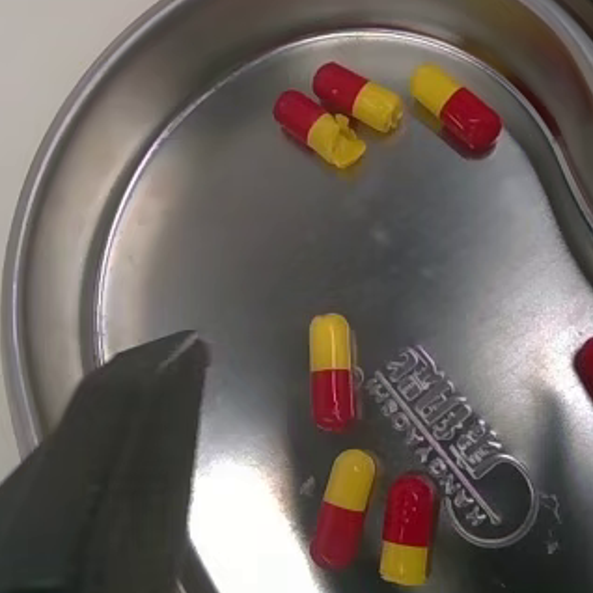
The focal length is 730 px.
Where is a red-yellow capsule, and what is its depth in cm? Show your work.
Position in the image: (332, 388)
Endpoints: (329, 314), (334, 429)
Span in pixels = √((334 − 329)² + (429 − 314)²) = 115 px
Real span ≈ 2.1 cm
Depth = focal length × real span ÷ span in pixels = 730 × 2.1 ÷ 115 = 13.3 cm
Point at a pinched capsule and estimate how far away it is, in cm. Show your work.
Position in the image: (303, 118)
Endpoints: (279, 100), (360, 156)
Span in pixels = √((360 − 279)² + (156 − 100)²) = 98 px
Real span ≈ 2.0 cm
Depth = focal length × real span ÷ span in pixels = 730 × 2.0 ÷ 98 = 14.9 cm
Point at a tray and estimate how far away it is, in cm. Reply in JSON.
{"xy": [170, 215], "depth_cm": 14.9}
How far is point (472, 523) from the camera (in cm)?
12.5
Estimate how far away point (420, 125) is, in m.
0.147
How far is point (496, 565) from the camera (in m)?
0.122
